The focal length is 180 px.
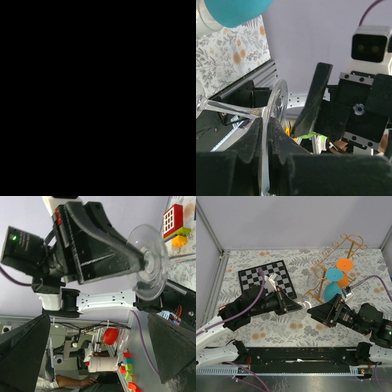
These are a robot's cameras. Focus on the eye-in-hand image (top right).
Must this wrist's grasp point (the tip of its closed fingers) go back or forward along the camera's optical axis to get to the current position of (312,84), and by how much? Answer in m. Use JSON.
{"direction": "forward", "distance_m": 0.101}

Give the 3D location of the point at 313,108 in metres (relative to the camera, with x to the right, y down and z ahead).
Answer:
(0.023, 0.013, 0.226)

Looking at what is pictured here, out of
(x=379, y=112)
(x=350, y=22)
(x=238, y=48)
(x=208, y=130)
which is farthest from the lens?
(x=350, y=22)

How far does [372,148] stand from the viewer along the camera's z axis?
23.6cm

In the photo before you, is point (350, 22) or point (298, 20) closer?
point (350, 22)

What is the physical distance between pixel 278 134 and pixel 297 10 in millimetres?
697

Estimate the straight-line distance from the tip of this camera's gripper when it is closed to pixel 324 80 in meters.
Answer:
0.125

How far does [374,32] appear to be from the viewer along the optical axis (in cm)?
23.5

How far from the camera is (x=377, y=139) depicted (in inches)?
9.25

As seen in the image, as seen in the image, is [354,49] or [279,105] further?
[354,49]

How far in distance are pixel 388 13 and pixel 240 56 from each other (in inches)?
20.05

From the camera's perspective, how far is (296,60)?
0.792m

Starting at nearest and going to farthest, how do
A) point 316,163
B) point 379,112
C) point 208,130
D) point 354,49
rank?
point 316,163 → point 379,112 → point 354,49 → point 208,130

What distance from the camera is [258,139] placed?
0.092 meters

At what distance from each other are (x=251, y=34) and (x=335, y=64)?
359mm

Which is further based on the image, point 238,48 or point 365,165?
point 238,48

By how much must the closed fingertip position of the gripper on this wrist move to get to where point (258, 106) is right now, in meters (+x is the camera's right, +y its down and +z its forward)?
(-0.080, 0.003, 0.343)

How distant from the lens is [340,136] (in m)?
0.246

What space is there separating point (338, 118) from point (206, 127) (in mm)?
356

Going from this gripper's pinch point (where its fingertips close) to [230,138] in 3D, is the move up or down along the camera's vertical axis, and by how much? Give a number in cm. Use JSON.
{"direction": "down", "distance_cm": 10.7}

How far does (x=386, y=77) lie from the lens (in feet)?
0.739

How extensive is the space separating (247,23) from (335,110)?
516 mm

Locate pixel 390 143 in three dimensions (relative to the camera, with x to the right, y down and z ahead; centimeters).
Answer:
(9.0, 4.3, 17.7)

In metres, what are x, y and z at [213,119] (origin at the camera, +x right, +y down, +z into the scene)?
(-0.224, 0.061, 0.464)

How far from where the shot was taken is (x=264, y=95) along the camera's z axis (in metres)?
0.485

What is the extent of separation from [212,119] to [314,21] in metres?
0.524

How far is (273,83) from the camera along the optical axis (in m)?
0.804
